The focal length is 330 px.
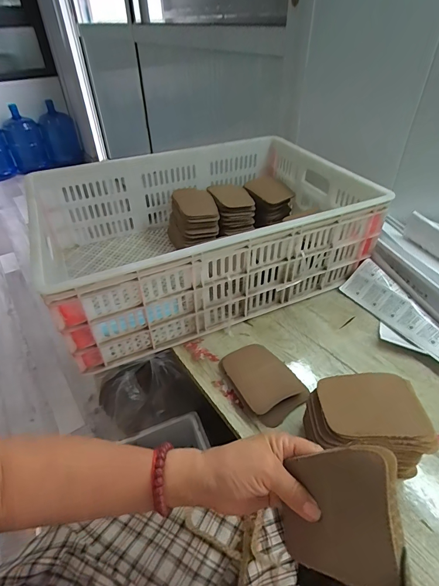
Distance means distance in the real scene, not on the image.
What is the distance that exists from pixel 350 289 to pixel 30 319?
4.967ft

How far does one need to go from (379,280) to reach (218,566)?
1.749ft

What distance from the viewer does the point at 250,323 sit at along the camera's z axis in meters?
0.62

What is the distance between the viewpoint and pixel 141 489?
296 mm

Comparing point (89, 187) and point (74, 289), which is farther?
point (89, 187)

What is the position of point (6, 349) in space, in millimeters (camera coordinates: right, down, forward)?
(-890, 236, 1390)

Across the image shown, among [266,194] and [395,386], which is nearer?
[395,386]

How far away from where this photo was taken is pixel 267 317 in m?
0.64

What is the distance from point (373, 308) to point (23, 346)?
1.35 meters

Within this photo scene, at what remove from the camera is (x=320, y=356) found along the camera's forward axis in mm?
565

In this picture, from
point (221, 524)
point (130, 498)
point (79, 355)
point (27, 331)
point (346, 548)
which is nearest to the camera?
point (346, 548)

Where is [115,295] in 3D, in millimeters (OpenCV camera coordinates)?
(-145, 3, 463)

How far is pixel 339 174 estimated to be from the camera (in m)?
0.73

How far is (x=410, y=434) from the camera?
1.239 ft

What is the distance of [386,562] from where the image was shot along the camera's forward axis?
22.4 cm

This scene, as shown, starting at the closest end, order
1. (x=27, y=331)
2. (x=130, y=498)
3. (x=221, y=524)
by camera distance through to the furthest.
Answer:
(x=130, y=498) < (x=221, y=524) < (x=27, y=331)

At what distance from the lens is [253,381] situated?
504 millimetres

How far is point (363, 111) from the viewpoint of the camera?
121.6 cm

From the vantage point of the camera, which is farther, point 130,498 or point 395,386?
point 395,386

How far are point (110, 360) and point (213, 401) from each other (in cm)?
18.6

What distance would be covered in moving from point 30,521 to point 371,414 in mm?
367

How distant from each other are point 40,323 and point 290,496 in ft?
5.37

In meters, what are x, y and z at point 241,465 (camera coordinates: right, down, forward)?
(0.019, 0.153, 0.295)
